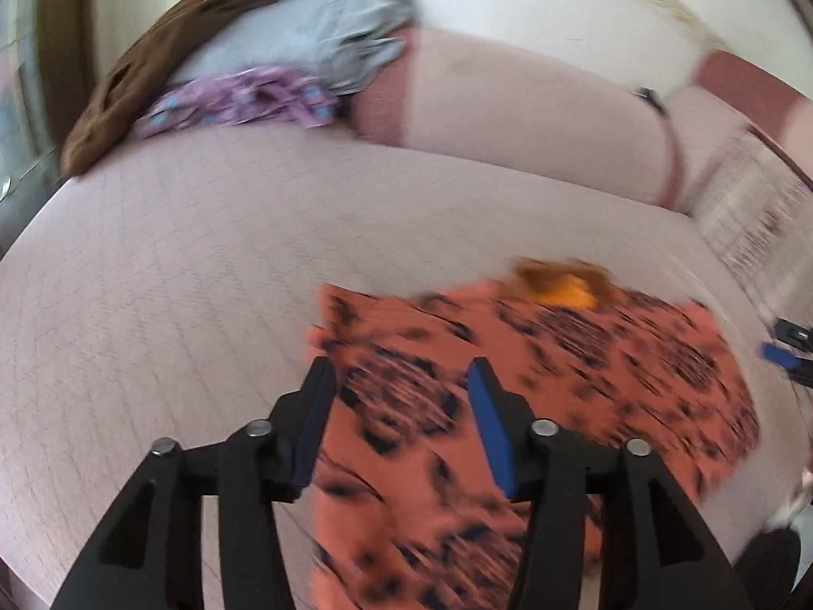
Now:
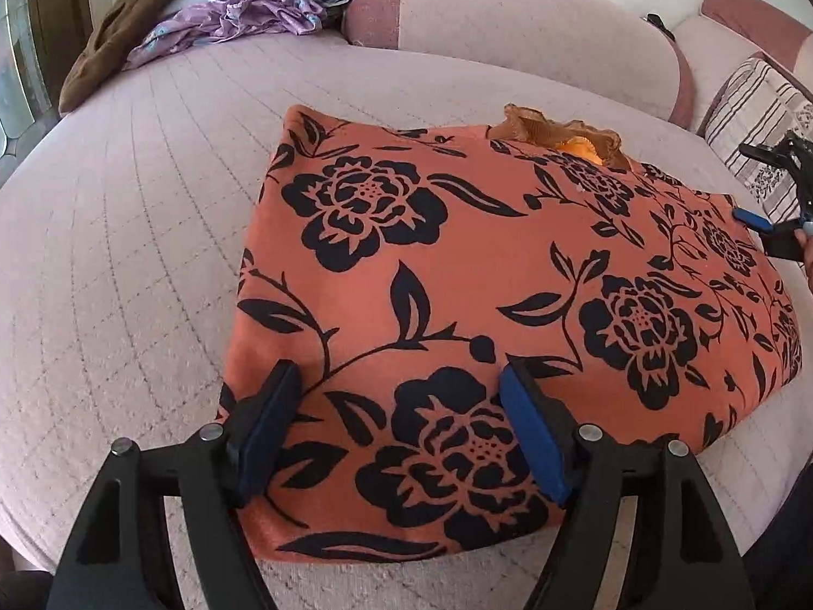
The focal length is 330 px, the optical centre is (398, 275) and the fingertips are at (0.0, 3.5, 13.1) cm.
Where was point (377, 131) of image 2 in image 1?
[398, 306]
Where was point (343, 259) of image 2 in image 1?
[385, 445]
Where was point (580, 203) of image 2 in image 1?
[563, 369]
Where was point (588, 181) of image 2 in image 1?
[572, 340]
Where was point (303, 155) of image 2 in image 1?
[340, 344]
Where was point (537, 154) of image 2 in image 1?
[532, 317]
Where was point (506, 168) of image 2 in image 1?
[506, 347]
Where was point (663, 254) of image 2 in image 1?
[631, 400]
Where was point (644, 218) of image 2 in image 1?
[618, 363]
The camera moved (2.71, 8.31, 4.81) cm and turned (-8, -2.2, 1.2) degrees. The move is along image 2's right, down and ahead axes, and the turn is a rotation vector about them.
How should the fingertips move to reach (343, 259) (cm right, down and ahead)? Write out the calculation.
In image 1: (385, 445)
Lens distortion: too large to triangulate
Estimated depth ≈ 13.9 cm
Right of the camera = (x − centre x) × depth / focal length = (343 − 398) × 13.9 / 330 = -2.3 cm
Down from the camera = (y − centre y) × depth / focal length = (259 − 275) × 13.9 / 330 = -0.7 cm
Offset = (right, down, depth) − fingertips = (-2.3, -0.7, 13.9) − (0.0, 3.5, 13.1) = (-2.3, -4.2, 0.8) cm
Between the fingers? no
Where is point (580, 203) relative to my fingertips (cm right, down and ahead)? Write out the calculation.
In image 1: (563, 369)
Lens distortion: too large to triangulate
Estimated depth ≈ 17.6 cm
Right of the camera ≈ 11.1 cm
Down from the camera ≈ -4.4 cm
Offset = (right, down, depth) − fingertips = (11.1, -4.4, 17.6) − (0.0, 3.5, 13.1) = (11.1, -7.9, 4.5) cm
Between the fingers? no
